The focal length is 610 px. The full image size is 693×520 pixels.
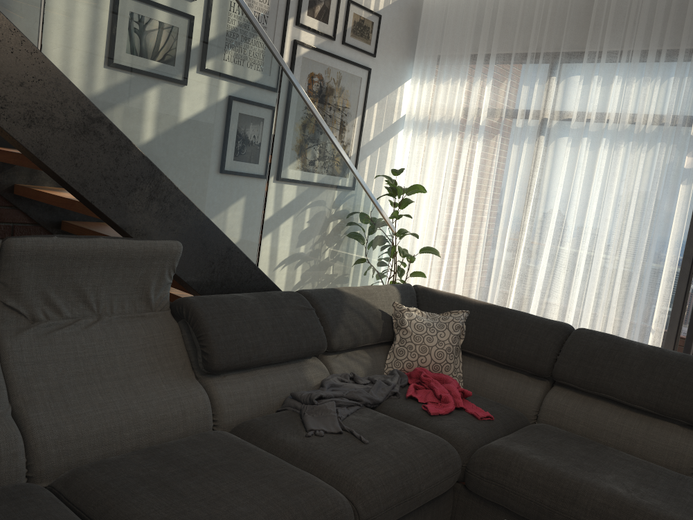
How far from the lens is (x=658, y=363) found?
263 centimetres

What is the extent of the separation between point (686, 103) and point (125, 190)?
3.49 m

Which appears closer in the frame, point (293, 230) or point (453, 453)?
point (453, 453)

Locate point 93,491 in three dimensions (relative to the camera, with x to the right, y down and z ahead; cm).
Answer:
(-67, 61, 162)

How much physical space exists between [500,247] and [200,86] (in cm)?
295

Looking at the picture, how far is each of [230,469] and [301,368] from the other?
82 cm

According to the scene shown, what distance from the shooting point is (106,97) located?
218 cm

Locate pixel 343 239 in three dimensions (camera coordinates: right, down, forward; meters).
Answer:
(-0.01, -0.11, 3.32)

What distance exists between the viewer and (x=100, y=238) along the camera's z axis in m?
2.07

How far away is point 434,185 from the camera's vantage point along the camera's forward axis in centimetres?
511

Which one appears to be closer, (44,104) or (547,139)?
(44,104)

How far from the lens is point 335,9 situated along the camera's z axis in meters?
4.53

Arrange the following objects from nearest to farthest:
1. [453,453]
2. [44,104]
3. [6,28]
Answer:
[6,28] → [44,104] → [453,453]

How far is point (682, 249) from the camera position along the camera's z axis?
13.9 ft

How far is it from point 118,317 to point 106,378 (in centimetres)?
25

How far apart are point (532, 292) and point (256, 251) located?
8.59 ft

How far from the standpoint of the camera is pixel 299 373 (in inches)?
101

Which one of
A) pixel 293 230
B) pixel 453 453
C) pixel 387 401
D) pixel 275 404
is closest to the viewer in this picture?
pixel 453 453

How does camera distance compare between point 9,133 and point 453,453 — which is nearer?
point 9,133

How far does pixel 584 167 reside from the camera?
4.33 metres

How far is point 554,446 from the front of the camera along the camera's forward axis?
7.72 feet

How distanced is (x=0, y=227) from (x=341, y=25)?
2802 millimetres

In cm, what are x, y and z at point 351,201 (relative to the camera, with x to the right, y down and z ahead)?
(3, -31, 330)
